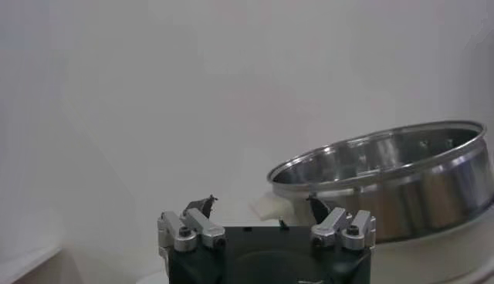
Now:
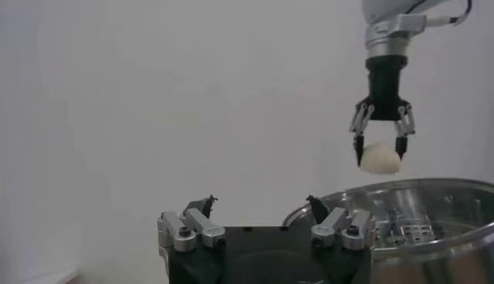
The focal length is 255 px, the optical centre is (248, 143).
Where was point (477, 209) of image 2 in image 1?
[449, 149]
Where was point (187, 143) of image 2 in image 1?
[166, 110]
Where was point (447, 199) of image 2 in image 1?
[422, 144]
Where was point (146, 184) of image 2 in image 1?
[126, 154]
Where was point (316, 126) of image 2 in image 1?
[296, 88]
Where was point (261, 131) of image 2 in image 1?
[241, 95]
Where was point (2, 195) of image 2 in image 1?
out of view
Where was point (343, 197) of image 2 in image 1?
[327, 152]
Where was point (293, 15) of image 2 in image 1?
out of view
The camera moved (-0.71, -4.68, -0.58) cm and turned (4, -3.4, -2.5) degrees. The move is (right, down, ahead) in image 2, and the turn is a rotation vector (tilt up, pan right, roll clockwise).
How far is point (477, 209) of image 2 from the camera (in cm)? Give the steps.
Match in image 1: (449, 149)
Lens distortion: small
With the camera's turn undone = (449, 149) rotated by (-4, 3.4, 2.5) degrees = (475, 177)
Parallax in y = 177 − 209 = -32 px
Pixels from centre = 177 − 143 = 34 px
Depth = (focal length × move down − pixels from centre × move ahead) ÷ parallax = (255 × (-4.68) − 34 × (-0.58)) ÷ (-32) = (-1193.4 − (-19.72)) ÷ (-32) = -1173.68 ÷ (-32) = 36.7 cm
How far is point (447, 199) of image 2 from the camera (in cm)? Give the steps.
Match in image 1: (422, 144)
Lens distortion: small
With the camera's turn undone = (422, 144) rotated by (-4, 3.4, 2.5) degrees = (445, 171)
Parallax in y = 171 − 199 = -28 px
Pixels from centre = 171 − 143 = 28 px
Depth = (focal length × move down − pixels from centre × move ahead) ÷ parallax = (255 × (-4.68) − 28 × (-0.58)) ÷ (-28) = (-1193.4 − (-16.24)) ÷ (-28) = -1177.16 ÷ (-28) = 42.0 cm
